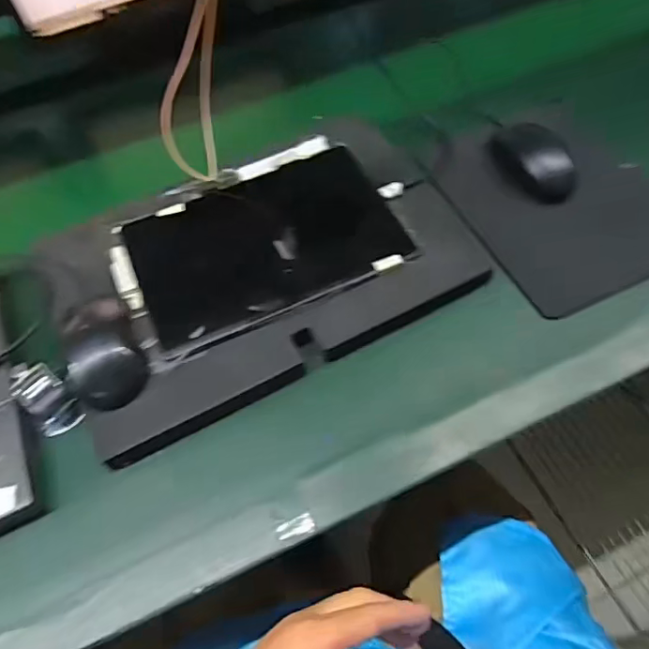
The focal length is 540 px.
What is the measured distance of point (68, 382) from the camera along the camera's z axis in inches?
17.52

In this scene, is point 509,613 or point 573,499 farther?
point 573,499

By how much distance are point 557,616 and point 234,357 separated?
0.390 meters

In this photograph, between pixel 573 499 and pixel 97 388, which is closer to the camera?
pixel 97 388

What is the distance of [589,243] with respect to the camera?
538 millimetres

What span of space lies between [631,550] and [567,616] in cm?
51.7

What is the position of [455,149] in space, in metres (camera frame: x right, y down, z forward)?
(0.147, -0.197, 0.603)

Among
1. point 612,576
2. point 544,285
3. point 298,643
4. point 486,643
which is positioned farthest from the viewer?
point 612,576

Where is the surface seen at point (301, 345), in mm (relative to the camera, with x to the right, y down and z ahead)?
(-20, 19, 475)

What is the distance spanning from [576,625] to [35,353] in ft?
1.861

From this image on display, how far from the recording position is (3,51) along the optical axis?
2.519 ft

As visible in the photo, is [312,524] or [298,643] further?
[312,524]

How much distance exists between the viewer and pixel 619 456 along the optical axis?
955 mm

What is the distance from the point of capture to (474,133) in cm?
60.8

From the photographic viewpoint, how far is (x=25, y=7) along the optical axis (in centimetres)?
64.9

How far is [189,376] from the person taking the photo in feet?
1.509

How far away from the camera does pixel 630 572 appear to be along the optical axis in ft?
2.960

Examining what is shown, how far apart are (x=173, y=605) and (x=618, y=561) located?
82.6 cm

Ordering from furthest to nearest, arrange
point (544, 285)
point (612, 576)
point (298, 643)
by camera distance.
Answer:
point (612, 576)
point (544, 285)
point (298, 643)

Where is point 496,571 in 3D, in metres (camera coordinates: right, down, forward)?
(0.175, 0.251, 0.544)

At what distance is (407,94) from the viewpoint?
63.0 centimetres

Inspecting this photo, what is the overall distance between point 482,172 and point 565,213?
3.92 inches

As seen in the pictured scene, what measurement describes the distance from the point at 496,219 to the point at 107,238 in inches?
16.03
